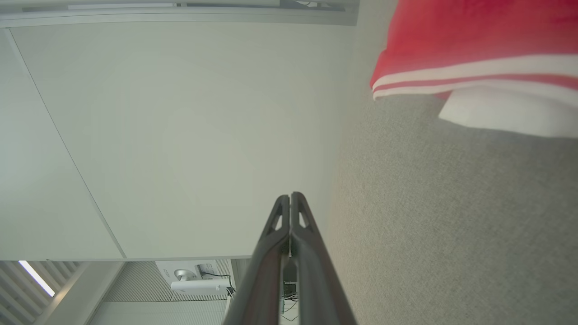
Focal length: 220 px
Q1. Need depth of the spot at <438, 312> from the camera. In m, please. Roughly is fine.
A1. approx. 0.17 m

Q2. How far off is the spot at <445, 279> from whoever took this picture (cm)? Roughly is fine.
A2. approx. 17 cm

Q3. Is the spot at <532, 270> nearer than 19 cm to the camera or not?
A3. yes

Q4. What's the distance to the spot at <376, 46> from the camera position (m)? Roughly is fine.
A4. approx. 0.28 m

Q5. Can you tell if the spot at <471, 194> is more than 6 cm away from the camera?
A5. yes

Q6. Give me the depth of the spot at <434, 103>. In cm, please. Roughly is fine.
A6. approx. 18 cm

